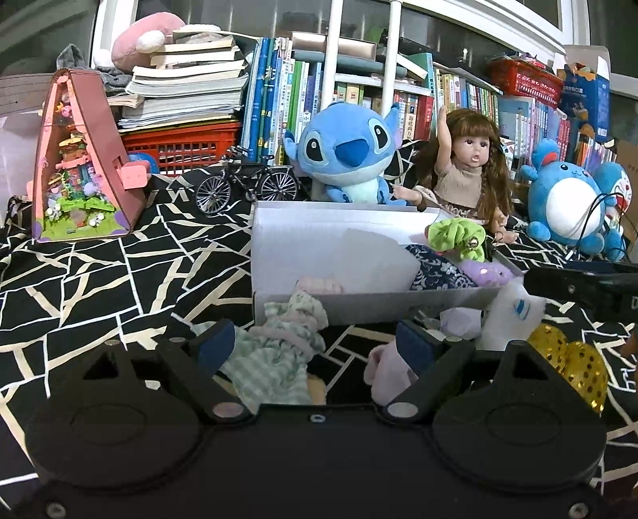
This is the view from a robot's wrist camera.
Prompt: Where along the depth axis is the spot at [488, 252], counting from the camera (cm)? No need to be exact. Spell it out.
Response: Thirty-four centimetres

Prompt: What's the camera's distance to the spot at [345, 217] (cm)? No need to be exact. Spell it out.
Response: Forty-three centimetres

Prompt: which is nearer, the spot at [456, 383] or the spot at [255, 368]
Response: The spot at [456, 383]

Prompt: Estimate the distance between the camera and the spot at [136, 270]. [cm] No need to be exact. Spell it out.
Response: Twenty-eight centimetres

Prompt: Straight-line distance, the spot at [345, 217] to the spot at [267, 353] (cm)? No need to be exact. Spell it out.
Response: Thirty-one centimetres

